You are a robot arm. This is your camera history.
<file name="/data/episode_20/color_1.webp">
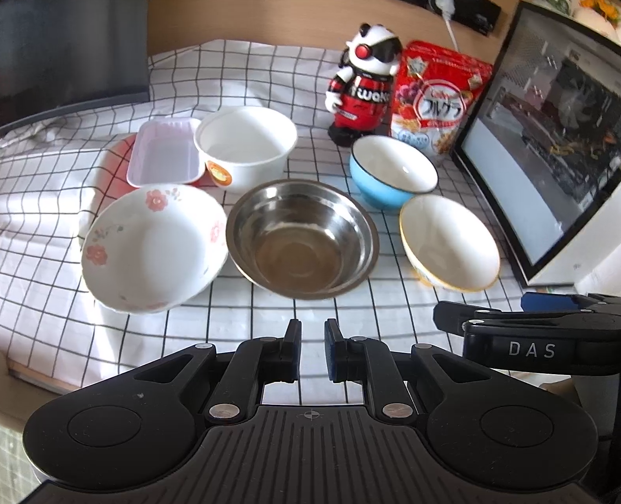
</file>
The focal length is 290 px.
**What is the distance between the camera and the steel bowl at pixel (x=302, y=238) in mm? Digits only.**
383

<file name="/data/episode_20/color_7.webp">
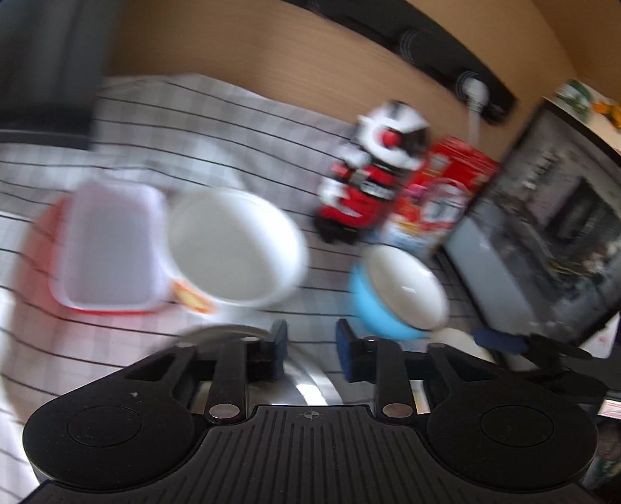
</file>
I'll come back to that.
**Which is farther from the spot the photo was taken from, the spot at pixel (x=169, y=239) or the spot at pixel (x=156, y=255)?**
spot at pixel (x=156, y=255)

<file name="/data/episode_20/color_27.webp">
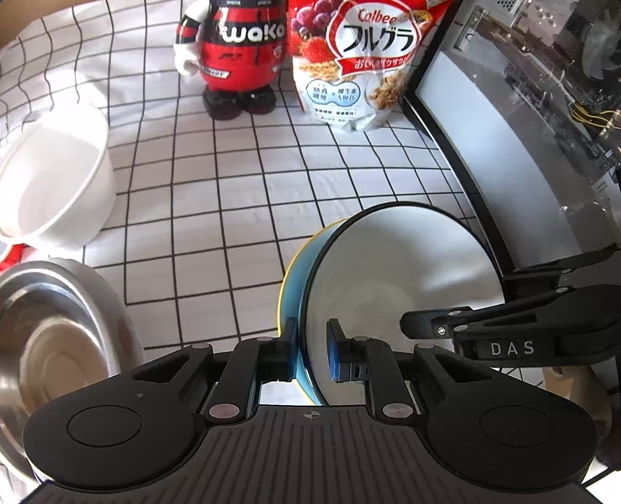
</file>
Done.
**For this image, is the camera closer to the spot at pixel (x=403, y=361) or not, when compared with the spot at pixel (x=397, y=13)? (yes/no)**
yes

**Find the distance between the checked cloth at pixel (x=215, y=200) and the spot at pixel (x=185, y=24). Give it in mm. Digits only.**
185

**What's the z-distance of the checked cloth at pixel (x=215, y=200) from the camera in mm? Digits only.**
271

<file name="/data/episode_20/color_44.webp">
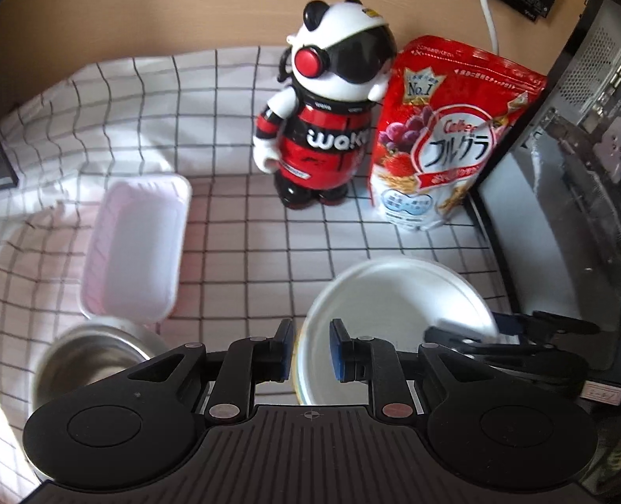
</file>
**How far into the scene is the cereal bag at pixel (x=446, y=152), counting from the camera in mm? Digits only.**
272

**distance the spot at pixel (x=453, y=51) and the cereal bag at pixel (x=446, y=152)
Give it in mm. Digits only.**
116

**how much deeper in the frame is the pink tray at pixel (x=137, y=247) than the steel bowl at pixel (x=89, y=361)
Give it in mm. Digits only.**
94

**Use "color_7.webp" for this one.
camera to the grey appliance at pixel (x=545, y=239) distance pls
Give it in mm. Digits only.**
394

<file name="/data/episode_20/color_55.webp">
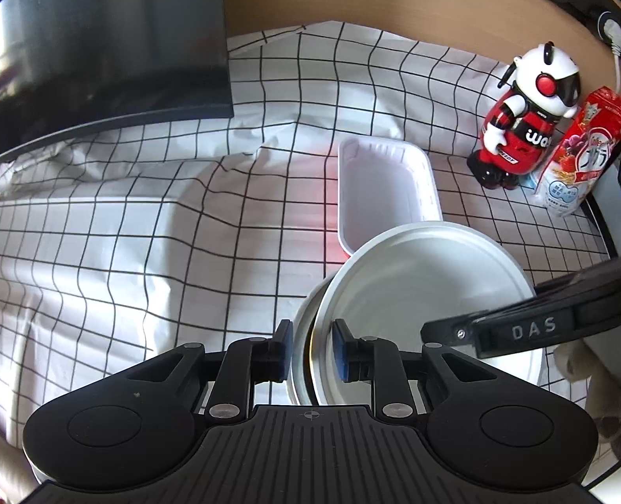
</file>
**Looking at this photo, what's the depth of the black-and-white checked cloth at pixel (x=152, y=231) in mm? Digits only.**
266

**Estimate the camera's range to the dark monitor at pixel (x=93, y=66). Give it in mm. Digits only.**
202

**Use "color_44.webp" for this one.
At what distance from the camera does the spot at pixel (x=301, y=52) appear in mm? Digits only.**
185

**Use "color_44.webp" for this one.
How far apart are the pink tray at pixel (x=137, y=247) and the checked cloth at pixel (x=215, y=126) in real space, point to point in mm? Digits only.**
171

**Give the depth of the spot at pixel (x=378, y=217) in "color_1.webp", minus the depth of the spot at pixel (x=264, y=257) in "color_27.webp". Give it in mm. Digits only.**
178

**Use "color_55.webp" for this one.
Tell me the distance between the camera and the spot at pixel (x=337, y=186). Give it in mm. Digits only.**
357

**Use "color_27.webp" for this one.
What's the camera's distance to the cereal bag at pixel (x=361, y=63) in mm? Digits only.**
264

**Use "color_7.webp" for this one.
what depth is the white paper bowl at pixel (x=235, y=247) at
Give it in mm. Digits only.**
348

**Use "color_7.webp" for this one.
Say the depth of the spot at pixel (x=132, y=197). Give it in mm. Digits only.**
318

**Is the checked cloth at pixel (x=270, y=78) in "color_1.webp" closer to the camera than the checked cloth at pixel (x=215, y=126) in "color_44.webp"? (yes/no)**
no

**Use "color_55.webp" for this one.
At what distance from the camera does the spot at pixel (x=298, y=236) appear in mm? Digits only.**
322

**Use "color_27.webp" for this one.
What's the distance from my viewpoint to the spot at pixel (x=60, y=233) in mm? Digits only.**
171

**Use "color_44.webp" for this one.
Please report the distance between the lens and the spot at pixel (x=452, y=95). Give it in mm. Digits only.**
222

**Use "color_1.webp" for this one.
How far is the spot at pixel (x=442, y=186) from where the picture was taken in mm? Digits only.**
521

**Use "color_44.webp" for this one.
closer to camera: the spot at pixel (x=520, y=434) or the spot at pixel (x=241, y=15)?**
spot at pixel (x=520, y=434)

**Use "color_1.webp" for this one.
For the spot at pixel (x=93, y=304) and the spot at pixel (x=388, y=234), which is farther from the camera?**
spot at pixel (x=388, y=234)

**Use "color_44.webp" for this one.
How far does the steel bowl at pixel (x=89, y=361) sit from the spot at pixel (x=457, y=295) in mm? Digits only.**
330

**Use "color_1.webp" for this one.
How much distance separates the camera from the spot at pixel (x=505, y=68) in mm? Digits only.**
397

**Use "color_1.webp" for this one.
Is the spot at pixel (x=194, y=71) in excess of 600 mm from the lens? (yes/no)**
no

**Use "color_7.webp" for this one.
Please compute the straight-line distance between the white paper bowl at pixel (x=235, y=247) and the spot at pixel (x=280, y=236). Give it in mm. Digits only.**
67

